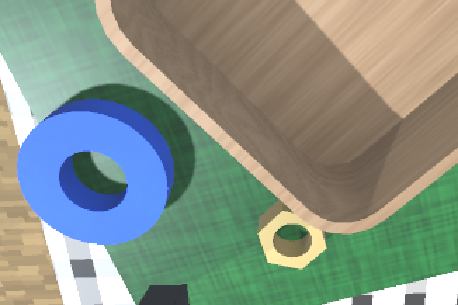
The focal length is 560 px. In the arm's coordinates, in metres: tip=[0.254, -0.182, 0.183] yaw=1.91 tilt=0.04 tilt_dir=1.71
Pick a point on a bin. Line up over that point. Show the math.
Bin: pixel (358, 63)
Where the gripper would land: (347, 67)
Error right in the picture ~ 0.005 m
Error up in the picture ~ 0.001 m
Picture right, in the arm's axes = (cos(yaw), sin(yaw)) = (cos(1.91), sin(1.91)) = (-0.333, 0.943)
Picture up, in the arm's axes = (-sin(yaw), cos(yaw)) = (-0.943, -0.333)
Move = error right * picture right + error up * picture up = 0.005 * (-0.333, 0.943) + 0.001 * (-0.943, -0.333) = (-0.003, 0.004) m
New position = tip + move = (0.254, -0.182) + (-0.003, 0.004) = (0.251, -0.178) m
Distance to move = sqrt((-0.003)**2 + 0.004**2) = 0.005 m
Lined up already (within 0.02 m)? 0.005 < 0.02, so yes
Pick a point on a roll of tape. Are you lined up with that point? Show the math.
Roll of tape: pixel (72, 196)
Where the gripper would land: (347, 67)
Error right in the picture ~ -0.135 m
Error up in the picture ~ -0.061 m
Picture right, in the arm's axes = (cos(yaw), sin(yaw)) = (cos(1.91), sin(1.91)) = (-0.333, 0.943)
Picture up, in the arm's axes = (-sin(yaw), cos(yaw)) = (-0.943, -0.333)
Move = error right * picture right + error up * picture up = -0.135 * (-0.333, 0.943) + (-0.061) * (-0.943, -0.333) = (0.102, -0.107) m
New position = tip + move = (0.254, -0.182) + (0.102, -0.107) = (0.356, -0.289) m
Distance to move = sqrt(0.102**2 + (-0.107)**2) = 0.148 m
Lined up (within 0.02 m)? 0.148 >= 0.02, so no
